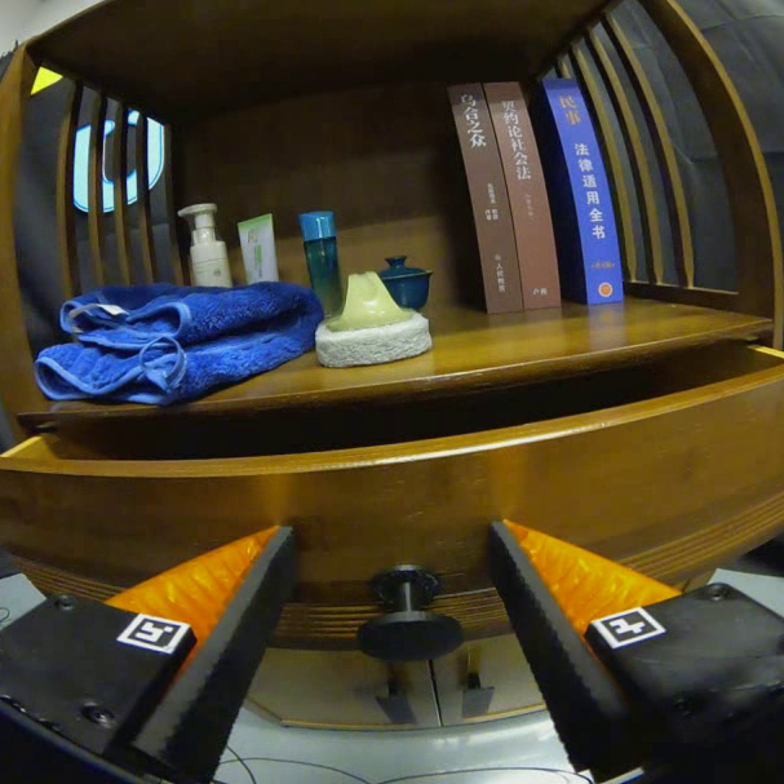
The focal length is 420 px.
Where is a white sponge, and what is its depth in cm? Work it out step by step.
Location: (372, 340)
Edge pixels: (321, 323), (420, 313)
Apparent size = √((420 − 321)² + (323 − 313)²) = 100 px
Physical size ≈ 6.5 cm
Depth = focal length × physical size / apparent size = 420 × 6.5 / 100 = 27.3 cm
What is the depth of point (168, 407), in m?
0.209
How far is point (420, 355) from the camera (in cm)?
26.3
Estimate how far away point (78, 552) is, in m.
0.142
